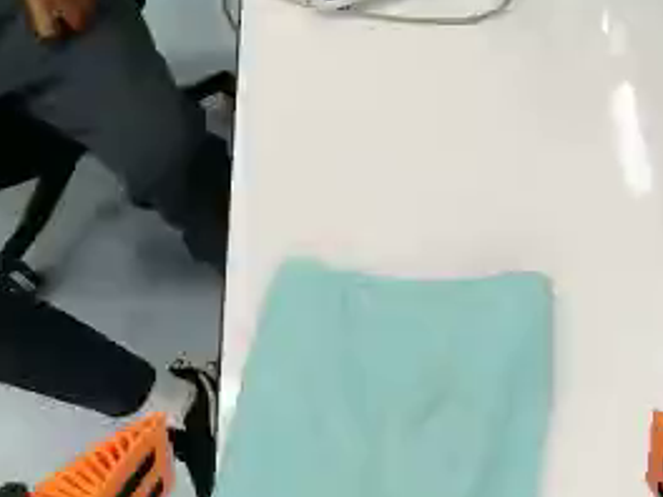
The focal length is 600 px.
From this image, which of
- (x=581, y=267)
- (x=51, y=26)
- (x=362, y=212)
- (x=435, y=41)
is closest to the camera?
(x=581, y=267)

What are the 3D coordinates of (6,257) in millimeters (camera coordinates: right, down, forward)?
(-647, 22, 1286)

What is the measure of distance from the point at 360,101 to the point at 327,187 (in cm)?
8.1

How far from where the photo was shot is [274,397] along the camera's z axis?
0.370 metres

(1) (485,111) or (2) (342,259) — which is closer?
(2) (342,259)

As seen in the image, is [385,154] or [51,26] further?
[51,26]

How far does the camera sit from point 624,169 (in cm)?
42.7

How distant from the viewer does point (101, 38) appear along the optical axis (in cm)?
78.5

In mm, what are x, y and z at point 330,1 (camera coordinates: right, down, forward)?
(1, -206, 521)

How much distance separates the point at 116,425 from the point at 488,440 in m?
1.032

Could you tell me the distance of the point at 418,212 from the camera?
0.432 metres

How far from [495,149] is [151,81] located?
48.4 cm

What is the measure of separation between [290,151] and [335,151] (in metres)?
0.034

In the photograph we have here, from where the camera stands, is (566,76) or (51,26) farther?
(51,26)

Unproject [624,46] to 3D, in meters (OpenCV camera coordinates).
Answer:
(0.238, -0.165, 0.476)

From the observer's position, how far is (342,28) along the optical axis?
518 millimetres

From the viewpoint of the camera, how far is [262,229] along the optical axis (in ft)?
1.438

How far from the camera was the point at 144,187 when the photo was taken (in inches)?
30.99

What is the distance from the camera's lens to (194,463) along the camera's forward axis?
1.070 metres

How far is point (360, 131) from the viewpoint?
46.9cm

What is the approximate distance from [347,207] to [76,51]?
19.98 inches

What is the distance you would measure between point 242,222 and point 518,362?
217 millimetres

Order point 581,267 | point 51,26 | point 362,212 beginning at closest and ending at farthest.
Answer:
1. point 581,267
2. point 362,212
3. point 51,26
